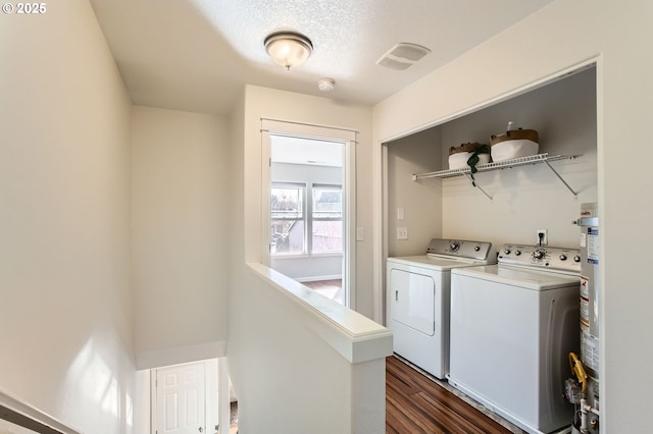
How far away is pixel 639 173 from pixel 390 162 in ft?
6.49

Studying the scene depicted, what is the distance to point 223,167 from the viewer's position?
11.0ft

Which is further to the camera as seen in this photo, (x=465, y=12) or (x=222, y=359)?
(x=222, y=359)

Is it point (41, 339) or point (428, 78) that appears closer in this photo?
point (41, 339)

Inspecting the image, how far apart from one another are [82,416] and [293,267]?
194 inches

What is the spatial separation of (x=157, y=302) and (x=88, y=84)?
7.33 feet

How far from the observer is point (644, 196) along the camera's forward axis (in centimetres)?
119

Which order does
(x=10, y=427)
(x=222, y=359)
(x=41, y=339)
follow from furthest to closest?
(x=222, y=359) > (x=41, y=339) > (x=10, y=427)

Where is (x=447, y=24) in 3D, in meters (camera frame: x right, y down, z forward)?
(0.70, -1.11, 1.72)

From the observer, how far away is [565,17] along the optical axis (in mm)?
1485

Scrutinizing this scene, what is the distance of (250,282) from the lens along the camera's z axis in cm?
227

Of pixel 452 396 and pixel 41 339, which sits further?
pixel 452 396

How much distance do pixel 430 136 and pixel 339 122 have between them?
3.55ft

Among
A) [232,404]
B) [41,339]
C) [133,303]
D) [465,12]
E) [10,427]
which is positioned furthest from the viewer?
[232,404]

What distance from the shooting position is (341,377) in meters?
0.96

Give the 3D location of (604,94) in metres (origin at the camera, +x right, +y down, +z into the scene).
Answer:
(1.22, -0.54, 1.31)

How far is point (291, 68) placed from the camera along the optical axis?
7.25 ft

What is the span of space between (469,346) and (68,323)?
2.37 m

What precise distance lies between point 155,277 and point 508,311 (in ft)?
10.3

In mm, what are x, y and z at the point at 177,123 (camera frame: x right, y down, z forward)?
(-1592, -994, 3178)

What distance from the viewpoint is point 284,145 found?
473 cm

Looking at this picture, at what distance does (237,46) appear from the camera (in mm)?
1935

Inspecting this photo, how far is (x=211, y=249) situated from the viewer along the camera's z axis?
3322mm
